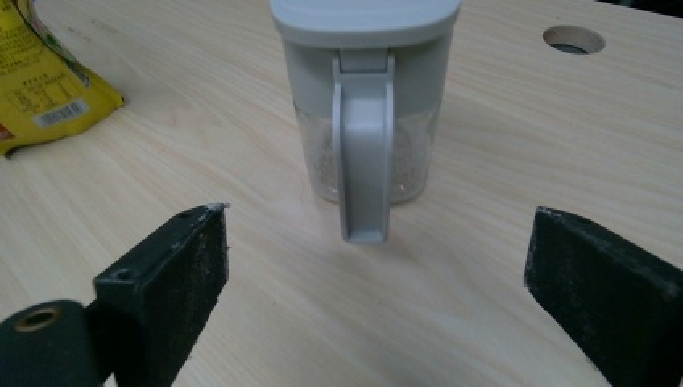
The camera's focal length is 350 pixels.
[INFO] the grey-lidded canister seen at column 366, row 97 distance from viewpoint: 140 millimetres
[INFO] point column 160, row 270 depth from viewpoint: 64 millimetres
[INFO] point column 208, row 102 depth: 283 millimetres
[INFO] point-to-point distance the grey-lidded canister seen at column 366, row 97–point column 160, row 270: 102 millimetres
[INFO] depth reading for point column 640, row 332: 63 millimetres
[INFO] camera range to point column 614, row 162: 218 millimetres
[INFO] point column 522, row 339 range from camera: 159 millimetres
